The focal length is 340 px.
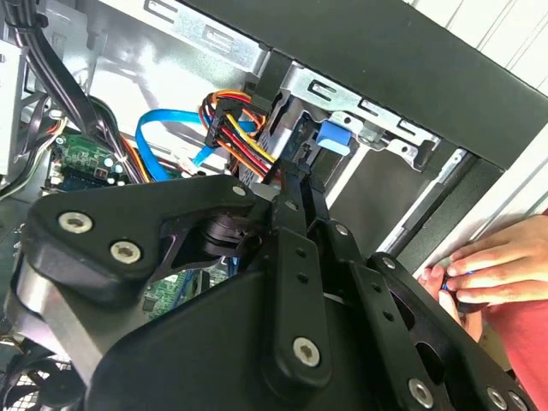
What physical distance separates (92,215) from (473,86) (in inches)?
6.10

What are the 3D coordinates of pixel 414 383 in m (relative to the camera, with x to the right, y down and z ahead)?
(0.028, 0.035, 0.066)

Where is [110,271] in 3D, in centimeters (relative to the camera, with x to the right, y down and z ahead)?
(-3.1, 1.3, 6.4)

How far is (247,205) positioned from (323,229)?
0.032 metres

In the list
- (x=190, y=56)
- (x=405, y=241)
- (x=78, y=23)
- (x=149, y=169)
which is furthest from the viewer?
(x=190, y=56)

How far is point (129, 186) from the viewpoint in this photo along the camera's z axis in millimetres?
87

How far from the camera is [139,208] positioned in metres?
0.082

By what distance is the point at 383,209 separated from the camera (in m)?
0.232

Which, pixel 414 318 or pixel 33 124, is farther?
pixel 33 124

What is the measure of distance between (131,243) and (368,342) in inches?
2.24

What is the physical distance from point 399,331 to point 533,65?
36.5 centimetres

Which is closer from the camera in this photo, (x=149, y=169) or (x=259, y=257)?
(x=259, y=257)

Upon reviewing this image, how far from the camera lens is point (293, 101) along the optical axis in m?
0.191

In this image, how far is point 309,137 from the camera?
0.573 feet

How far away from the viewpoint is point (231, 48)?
0.432ft

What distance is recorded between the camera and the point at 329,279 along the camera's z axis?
107 millimetres

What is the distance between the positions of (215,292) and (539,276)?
1.414 feet

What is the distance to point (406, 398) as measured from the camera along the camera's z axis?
0.203ft

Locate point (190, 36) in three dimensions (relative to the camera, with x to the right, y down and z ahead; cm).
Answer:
(-3.1, -6.4, 12.8)

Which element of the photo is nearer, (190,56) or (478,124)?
(478,124)

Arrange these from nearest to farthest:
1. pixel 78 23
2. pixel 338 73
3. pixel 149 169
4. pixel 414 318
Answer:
1. pixel 414 318
2. pixel 338 73
3. pixel 149 169
4. pixel 78 23

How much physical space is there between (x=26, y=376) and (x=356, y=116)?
1.310ft

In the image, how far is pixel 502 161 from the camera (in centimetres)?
16.5
